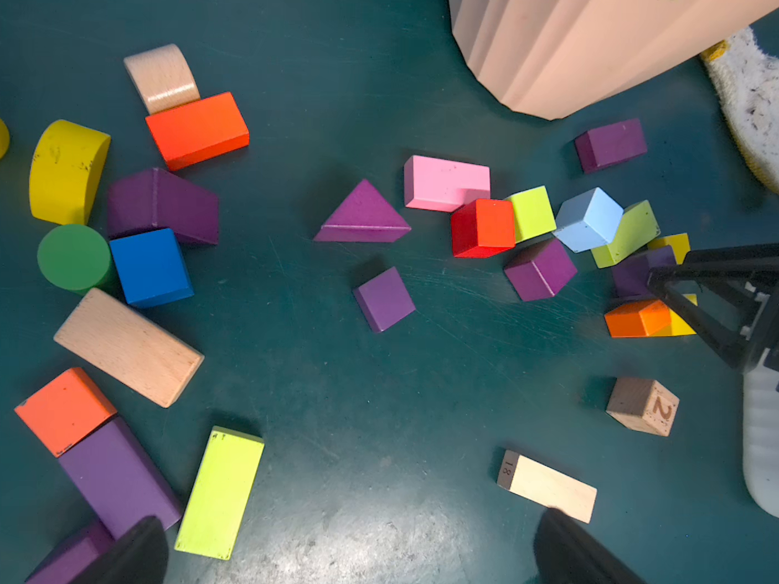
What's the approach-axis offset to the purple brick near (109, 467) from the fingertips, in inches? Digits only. 2.8
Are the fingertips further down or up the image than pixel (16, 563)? Up.
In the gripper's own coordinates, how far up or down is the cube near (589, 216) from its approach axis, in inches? up 1.0
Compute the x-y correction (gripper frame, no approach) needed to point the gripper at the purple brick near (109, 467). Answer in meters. left 0.119; down 0.061
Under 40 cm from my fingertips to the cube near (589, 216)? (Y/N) Y.
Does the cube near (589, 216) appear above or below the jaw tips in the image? Above.
